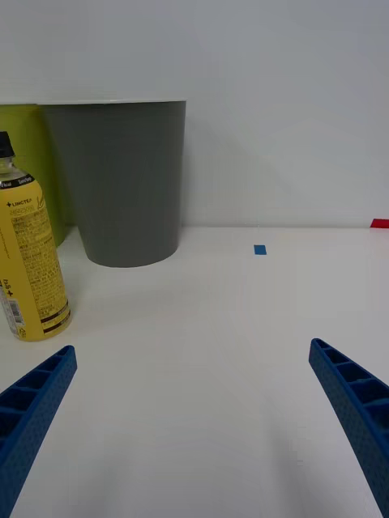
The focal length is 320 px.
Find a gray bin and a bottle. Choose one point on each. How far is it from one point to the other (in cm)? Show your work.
Gray bin: pixel (121, 182), depth ≈ 42.0 cm
Bottle: pixel (27, 259), depth ≈ 29.6 cm
Difference across the image ≈ 11.9 cm
Depth difference = 42.0 − 29.6 = 12.4 cm
Distance = √(difference across the image² + depth difference²) = √(11.9² + 12.4²) = 17.2 cm
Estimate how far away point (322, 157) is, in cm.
57.0
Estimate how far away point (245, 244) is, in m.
0.565
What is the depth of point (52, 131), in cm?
40.8
